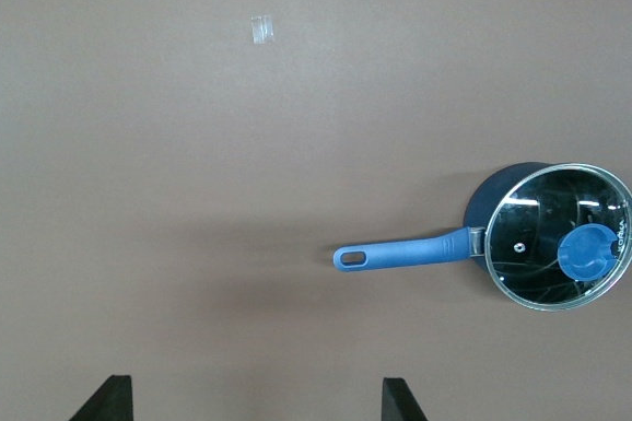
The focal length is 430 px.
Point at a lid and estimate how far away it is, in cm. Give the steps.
Location: (558, 234)
Edges: (558, 165), (558, 308)
Span in pixels = 308 - 165 = 143 px
Actual span ≈ 16.3 cm
Depth = focal length · actual span / span in pixels = 430 · 16.3 / 143 = 49.0 cm
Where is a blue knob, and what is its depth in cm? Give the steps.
Location: (584, 254)
Edges: (587, 224), (587, 280)
Span in pixels = 280 - 224 = 56 px
Actual span ≈ 5.8 cm
Depth = focal length · actual span / span in pixels = 430 · 5.8 / 56 = 44.5 cm
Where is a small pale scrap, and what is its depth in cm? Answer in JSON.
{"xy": [264, 34], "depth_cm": 50.9}
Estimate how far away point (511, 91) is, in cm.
51.8
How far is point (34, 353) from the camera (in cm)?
61.2
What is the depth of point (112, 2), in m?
0.506
